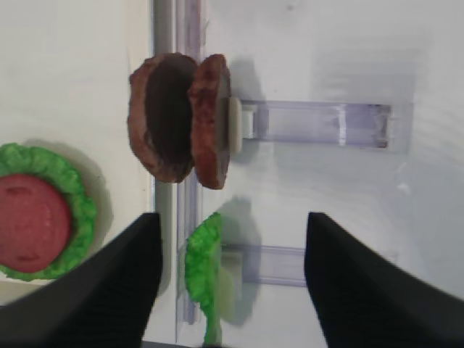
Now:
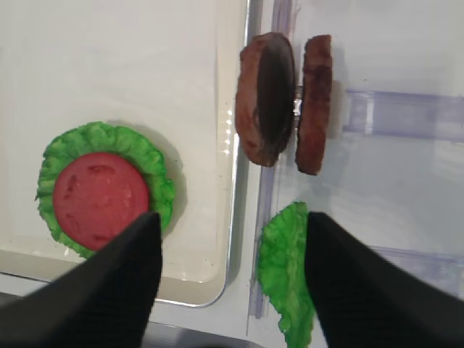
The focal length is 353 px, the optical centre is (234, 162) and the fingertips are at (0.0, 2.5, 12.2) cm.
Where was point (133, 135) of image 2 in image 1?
[48, 156]
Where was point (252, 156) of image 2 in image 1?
[154, 174]
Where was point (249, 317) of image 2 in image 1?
[180, 324]
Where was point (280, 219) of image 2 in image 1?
[203, 228]
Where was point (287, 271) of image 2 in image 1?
[212, 278]
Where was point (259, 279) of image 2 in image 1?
[188, 287]
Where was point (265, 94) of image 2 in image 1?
[158, 116]
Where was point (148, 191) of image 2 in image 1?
[68, 210]
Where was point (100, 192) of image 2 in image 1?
[19, 214]
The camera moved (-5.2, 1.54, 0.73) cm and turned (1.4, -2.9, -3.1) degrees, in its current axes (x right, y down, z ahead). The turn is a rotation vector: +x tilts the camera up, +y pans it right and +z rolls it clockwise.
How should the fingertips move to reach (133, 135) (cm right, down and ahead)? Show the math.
Match in image 1: (48, 156)
Lens distortion: small
Corrected for the turn = (48, 156) rotated by (-1.4, 2.9, 3.1) degrees = (71, 155)
Shift in x = 71 - 133 = -62 px
Pixels from centre = 71 - 234 = -163 px
Depth = (focal length · move right - pixels from centre · move ahead) / shift = (353 · (-5.2) - (-163) · 0.73) / (-62) = (-1835.6 - (-118.99)) / (-62) = -1716.61 / (-62) = 27.7 cm
Right of the camera = (x - centre x) · depth / focal length = (133 - 234) · 27.7 / 353 = -7.9 cm
Down from the camera = (y - centre y) · depth / focal length = (135 - 162) · 27.7 / 353 = -2.1 cm
From the fingertips = (right, down, depth) - fingertips = (-7.9, -2.1, 27.7) - (0.0, 2.5, 12.2) = (-7.9, -4.6, 15.5) cm
Is that point where the fingertips would close? no
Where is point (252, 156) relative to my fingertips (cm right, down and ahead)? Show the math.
Match in image 1: (154, 174)
Lens distortion: small
Corrected for the turn = (154, 174) rotated by (-1.4, 2.9, 3.1) degrees = (172, 179)
Shift in x = 172 - 252 = -80 px
Pixels from centre = 172 - 234 = -62 px
Depth = (focal length · move right - pixels from centre · move ahead) / shift = (353 · (-5.2) - (-62) · 0.73) / (-80) = (-1835.6 - (-45.26)) / (-80) = -1790.34 / (-80) = 22.4 cm
Right of the camera = (x - centre x) · depth / focal length = (252 - 234) · 22.4 / 353 = 1.1 cm
Down from the camera = (y - centre y) · depth / focal length = (156 - 162) · 22.4 / 353 = -0.4 cm
From the fingertips = (right, down, depth) - fingertips = (1.1, -0.4, 22.4) - (0.0, 2.5, 12.2) = (1.1, -2.9, 10.2) cm
Is that point where the fingertips would close? no
